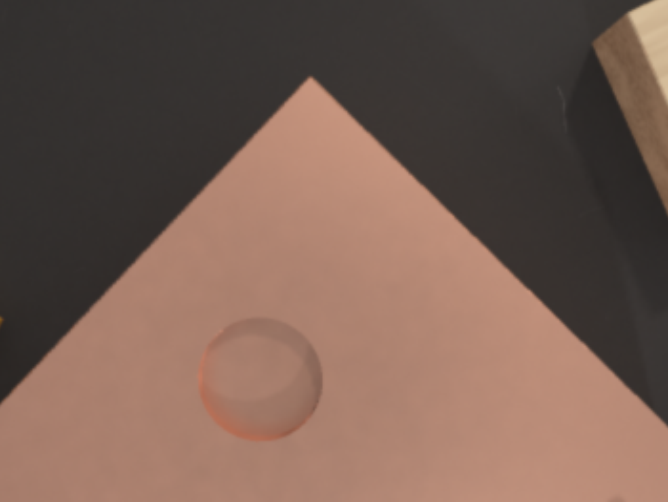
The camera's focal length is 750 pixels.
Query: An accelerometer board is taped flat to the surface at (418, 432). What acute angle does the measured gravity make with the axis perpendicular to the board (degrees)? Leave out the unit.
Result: 0
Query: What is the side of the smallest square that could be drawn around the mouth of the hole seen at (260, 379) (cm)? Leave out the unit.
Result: 3.3
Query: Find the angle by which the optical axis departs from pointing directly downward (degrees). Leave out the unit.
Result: 1
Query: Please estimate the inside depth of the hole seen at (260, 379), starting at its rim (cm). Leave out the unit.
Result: 0.6
